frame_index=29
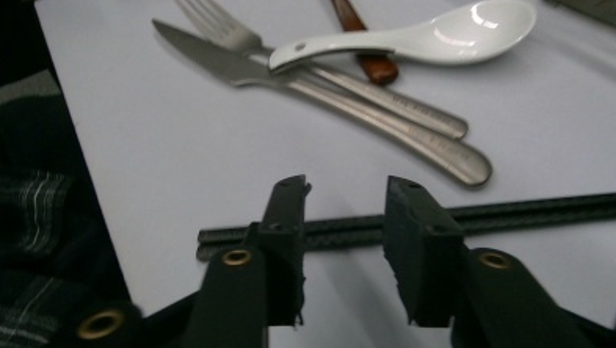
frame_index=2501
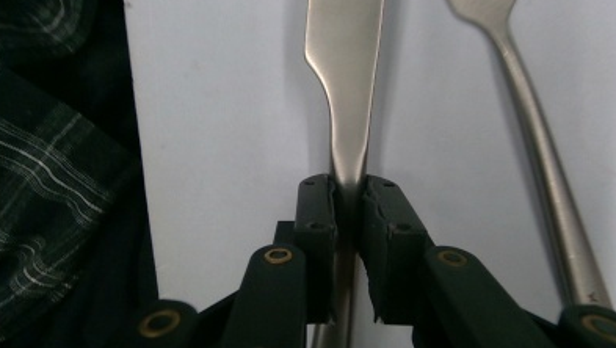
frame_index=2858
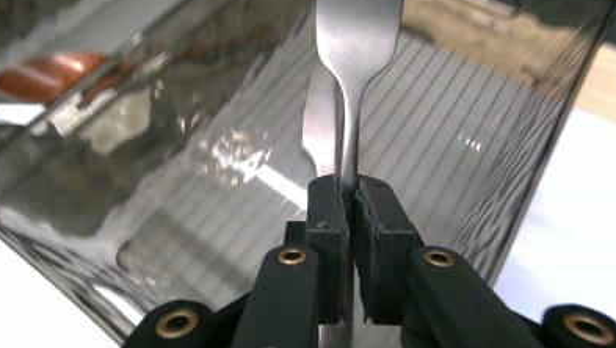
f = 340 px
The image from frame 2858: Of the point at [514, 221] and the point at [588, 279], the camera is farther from the point at [588, 279].
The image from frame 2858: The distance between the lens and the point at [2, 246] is 19 centimetres.
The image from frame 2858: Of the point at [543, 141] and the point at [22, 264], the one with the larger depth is the point at [22, 264].
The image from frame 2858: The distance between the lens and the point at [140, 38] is 15 centimetres.
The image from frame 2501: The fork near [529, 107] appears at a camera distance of 11 centimetres.
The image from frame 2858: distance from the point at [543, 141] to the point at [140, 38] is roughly 18 centimetres
